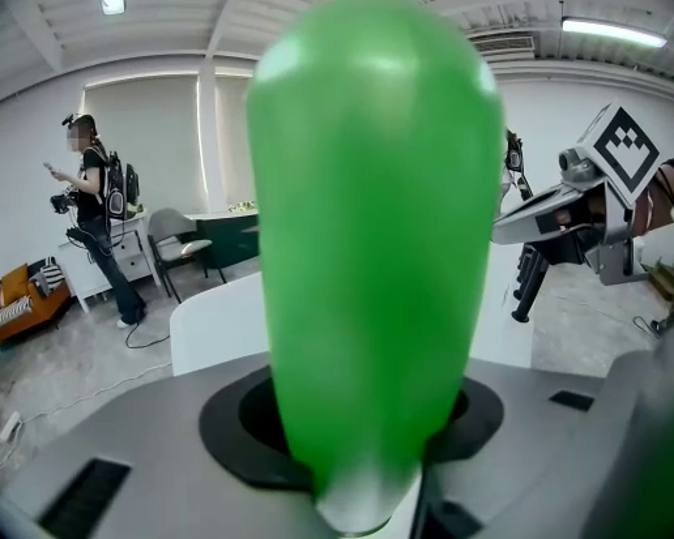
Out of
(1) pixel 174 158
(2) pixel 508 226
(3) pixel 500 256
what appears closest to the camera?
(2) pixel 508 226

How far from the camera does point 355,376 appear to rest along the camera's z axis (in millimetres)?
58

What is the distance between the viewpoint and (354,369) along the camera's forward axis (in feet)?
0.189

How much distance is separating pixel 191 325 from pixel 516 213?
0.628 m

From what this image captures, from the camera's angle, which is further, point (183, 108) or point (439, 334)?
point (183, 108)

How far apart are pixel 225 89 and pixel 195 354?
314.6cm

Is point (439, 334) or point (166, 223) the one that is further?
point (166, 223)

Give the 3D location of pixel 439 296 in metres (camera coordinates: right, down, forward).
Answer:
(0.031, 0.009, 0.055)

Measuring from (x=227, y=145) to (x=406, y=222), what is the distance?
302.7cm

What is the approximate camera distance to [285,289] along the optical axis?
6.1 centimetres

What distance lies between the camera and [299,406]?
6.4 cm

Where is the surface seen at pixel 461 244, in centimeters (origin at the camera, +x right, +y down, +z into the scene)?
(4.0, -0.7, 5.6)

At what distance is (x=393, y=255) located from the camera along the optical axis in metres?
0.054

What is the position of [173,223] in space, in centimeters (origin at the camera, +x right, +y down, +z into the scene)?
(-143.4, -36.6, 142.3)

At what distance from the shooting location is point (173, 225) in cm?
141.9

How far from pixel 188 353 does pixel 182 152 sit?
2.705 metres

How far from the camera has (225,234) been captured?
1880 mm

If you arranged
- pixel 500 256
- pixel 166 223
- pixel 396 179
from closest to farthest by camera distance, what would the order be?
pixel 396 179
pixel 500 256
pixel 166 223

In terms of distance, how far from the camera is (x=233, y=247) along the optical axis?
2.003 m

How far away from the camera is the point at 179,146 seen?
1782 mm

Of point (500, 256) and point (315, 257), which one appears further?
point (500, 256)

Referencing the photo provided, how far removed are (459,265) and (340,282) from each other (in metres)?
0.038
